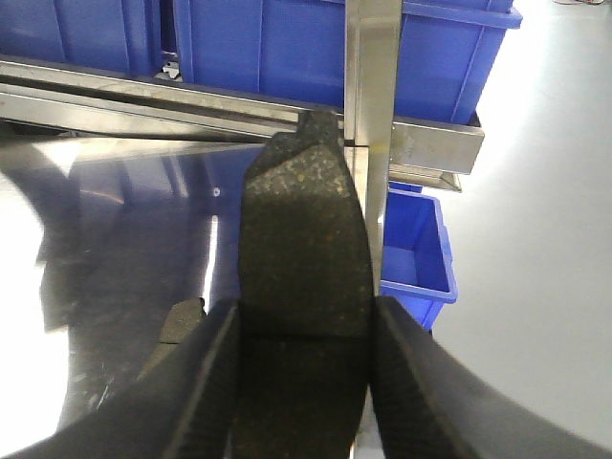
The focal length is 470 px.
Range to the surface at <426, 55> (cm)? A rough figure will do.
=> It's 65 centimetres away.
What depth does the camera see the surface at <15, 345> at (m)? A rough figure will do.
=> I'd say 0.39 metres.
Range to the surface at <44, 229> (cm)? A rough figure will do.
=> Approximately 51 centimetres.
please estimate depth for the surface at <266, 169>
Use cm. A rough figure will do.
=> Close to 11 centimetres.
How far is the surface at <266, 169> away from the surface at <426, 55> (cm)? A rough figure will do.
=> Best guess: 60 centimetres.
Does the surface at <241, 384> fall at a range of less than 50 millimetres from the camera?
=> No.
